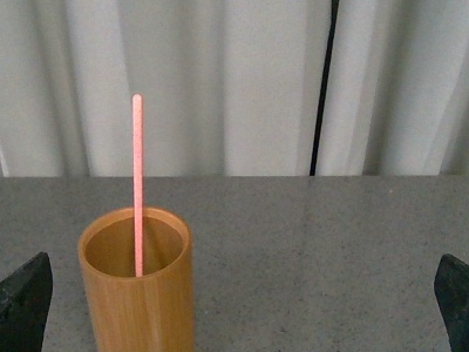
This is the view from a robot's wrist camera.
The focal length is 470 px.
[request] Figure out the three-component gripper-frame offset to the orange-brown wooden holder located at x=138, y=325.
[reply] 1.9 inches left, 7.4 inches down, 5.7 inches forward.
